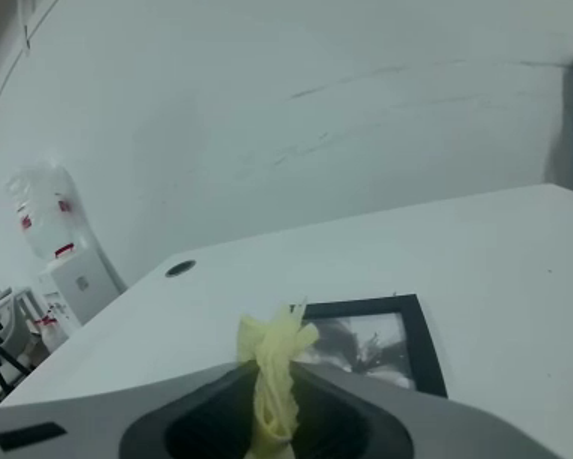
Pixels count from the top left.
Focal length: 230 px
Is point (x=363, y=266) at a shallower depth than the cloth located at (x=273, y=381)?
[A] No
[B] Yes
A
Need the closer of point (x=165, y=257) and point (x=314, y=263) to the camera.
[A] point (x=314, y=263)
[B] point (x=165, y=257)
A
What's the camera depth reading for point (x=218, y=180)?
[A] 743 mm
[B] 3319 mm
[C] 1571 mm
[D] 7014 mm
A
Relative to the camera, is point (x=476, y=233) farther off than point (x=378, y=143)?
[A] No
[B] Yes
A
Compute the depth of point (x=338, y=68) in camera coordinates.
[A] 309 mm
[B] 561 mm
B
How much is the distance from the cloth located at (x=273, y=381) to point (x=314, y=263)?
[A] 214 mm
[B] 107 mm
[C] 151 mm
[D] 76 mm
A
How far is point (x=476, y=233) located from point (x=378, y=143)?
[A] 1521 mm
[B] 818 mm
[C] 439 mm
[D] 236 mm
C
